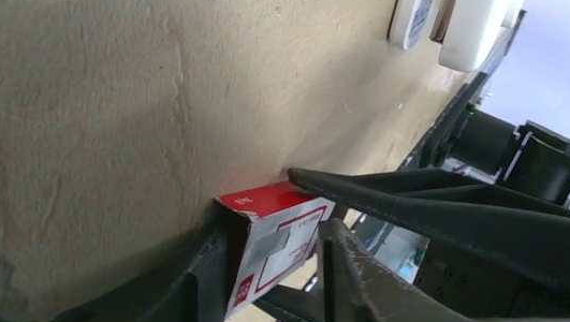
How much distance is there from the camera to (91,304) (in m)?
0.081

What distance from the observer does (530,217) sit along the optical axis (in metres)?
0.140

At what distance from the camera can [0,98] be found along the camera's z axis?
0.224 feet

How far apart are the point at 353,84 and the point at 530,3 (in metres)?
0.629

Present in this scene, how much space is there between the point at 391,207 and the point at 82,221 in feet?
0.319

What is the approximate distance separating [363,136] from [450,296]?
98 millimetres

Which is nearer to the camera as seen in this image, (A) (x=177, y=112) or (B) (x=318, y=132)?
(A) (x=177, y=112)

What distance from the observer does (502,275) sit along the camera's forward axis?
6.73 inches

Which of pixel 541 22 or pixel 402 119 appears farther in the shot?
pixel 541 22

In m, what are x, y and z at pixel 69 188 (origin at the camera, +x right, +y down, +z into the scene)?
(-0.041, 0.005, 0.089)

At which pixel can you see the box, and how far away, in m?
[277, 238], 0.157 m

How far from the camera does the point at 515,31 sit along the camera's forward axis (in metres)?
0.713

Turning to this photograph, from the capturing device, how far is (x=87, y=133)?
3.38 inches

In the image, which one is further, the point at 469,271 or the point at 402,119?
the point at 402,119

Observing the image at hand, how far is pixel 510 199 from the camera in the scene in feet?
0.569

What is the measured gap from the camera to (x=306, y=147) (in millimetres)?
185

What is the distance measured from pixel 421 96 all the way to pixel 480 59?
0.490 feet

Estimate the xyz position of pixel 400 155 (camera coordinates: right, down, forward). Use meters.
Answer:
(0.099, -0.005, 0.388)
